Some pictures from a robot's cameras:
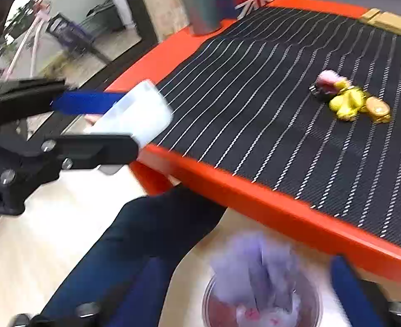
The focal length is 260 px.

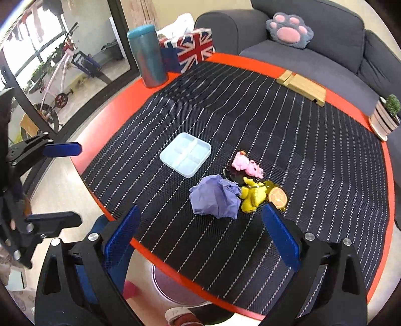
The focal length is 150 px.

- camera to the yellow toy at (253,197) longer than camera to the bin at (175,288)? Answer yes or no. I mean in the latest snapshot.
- No
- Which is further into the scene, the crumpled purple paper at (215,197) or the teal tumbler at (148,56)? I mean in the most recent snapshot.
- The teal tumbler is more distant.
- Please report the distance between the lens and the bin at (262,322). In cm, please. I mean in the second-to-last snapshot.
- I'd estimate 49.1 centimeters.
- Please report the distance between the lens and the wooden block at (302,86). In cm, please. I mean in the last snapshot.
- About 27.0 centimeters from the camera.
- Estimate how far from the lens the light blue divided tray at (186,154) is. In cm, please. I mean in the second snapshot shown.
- 21.2 centimeters, roughly.
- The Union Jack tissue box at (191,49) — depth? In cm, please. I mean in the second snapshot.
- It's about 32.8 centimeters away.
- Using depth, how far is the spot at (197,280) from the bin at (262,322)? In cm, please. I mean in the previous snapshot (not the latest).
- I'd say 22.0 centimeters.
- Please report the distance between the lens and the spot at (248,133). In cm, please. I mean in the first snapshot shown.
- 25.3 centimeters.
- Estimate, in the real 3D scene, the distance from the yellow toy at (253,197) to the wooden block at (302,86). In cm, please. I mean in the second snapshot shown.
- I'd say 30.0 centimeters.
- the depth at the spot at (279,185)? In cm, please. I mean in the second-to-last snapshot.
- Its depth is about 20.5 centimeters.
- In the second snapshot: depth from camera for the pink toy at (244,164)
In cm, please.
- About 18.4 centimeters.
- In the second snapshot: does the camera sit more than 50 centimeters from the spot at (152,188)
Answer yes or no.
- No
